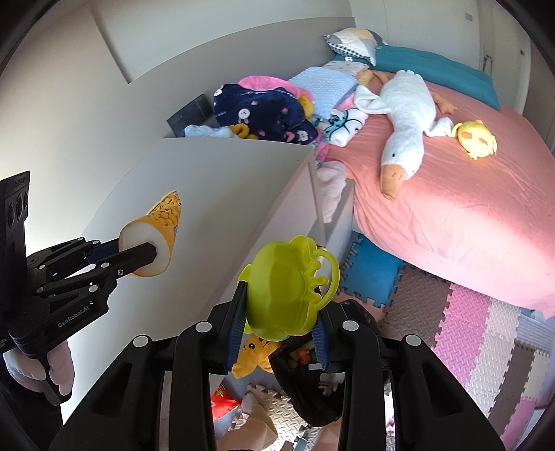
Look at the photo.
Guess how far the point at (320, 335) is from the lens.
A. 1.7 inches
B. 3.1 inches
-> B.
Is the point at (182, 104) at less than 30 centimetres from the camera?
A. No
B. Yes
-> A.
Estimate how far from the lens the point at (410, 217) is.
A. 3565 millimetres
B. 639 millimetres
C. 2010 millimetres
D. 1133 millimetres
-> B.
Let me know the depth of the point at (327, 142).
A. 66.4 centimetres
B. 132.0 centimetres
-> A.
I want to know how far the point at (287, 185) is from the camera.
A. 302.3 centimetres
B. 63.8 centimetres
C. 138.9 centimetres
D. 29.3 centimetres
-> D.
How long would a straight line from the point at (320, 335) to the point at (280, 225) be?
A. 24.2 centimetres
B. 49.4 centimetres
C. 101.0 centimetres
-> A.
